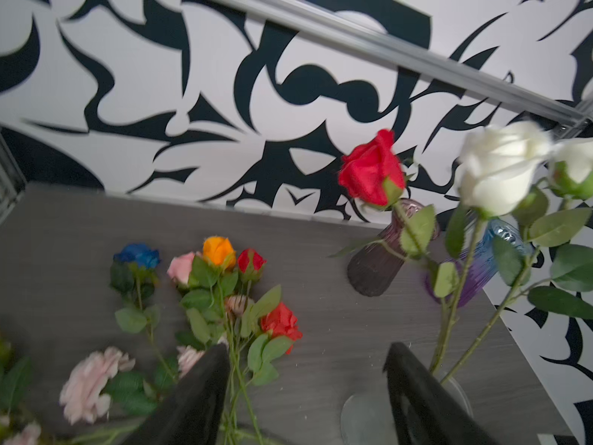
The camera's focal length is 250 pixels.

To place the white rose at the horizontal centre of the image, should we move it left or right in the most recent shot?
left
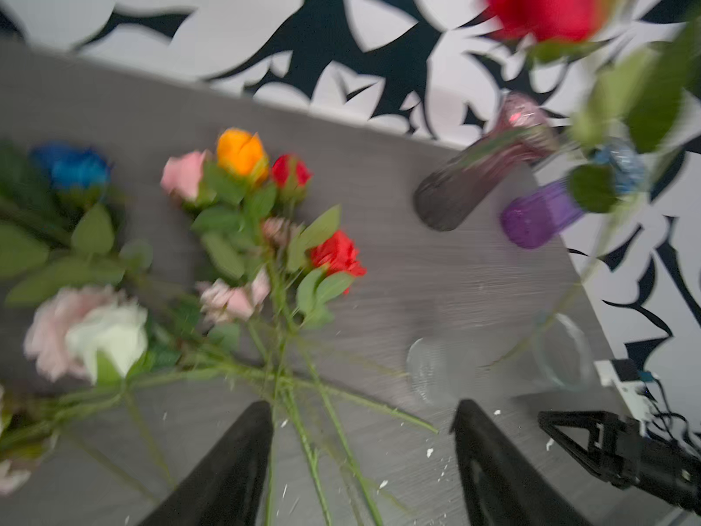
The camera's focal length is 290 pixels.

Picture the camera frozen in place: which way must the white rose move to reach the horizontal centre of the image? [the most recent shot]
right
